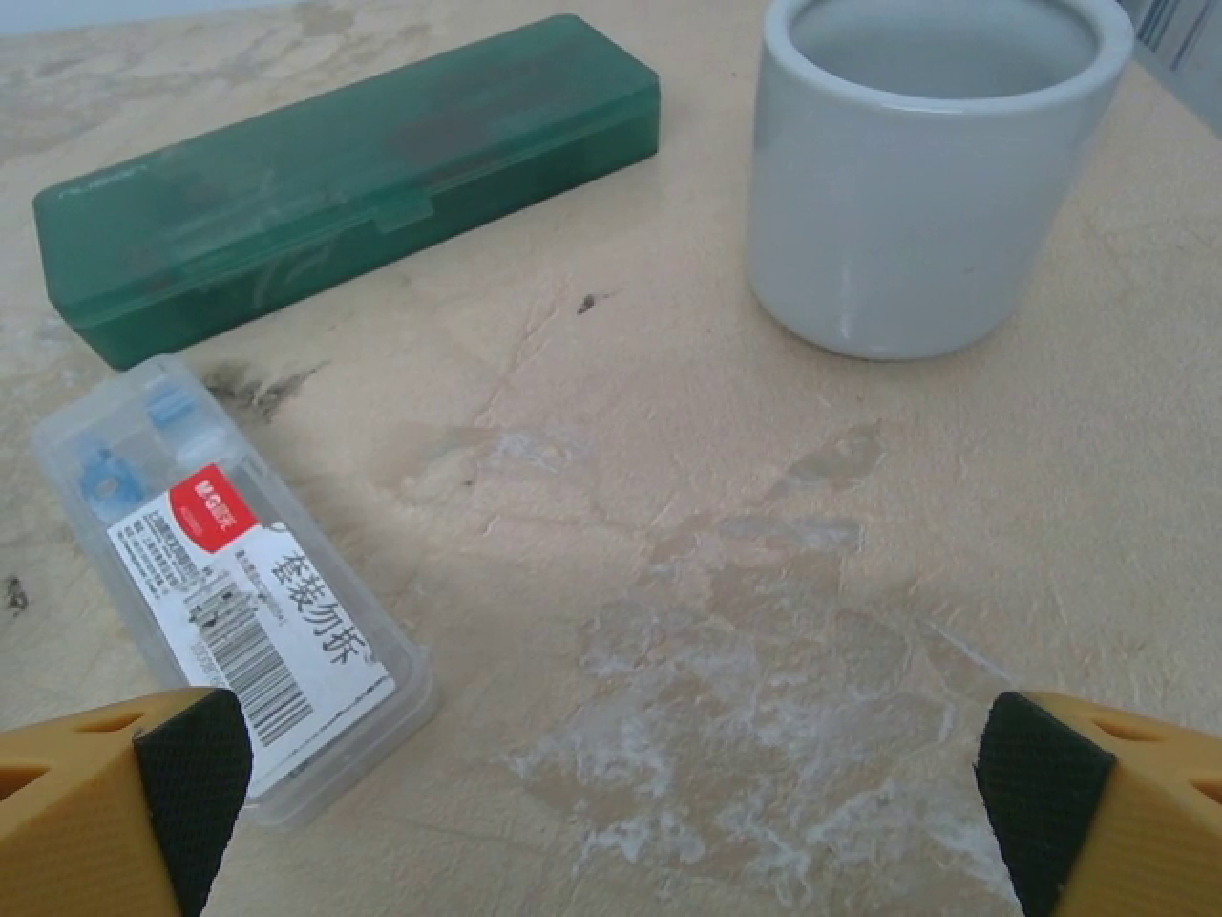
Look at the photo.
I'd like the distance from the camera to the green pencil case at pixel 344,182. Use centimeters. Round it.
23 cm.
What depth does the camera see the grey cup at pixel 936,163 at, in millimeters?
155 mm.
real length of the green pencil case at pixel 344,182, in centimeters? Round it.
20 cm.
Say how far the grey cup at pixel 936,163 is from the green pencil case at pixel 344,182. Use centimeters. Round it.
17 cm.
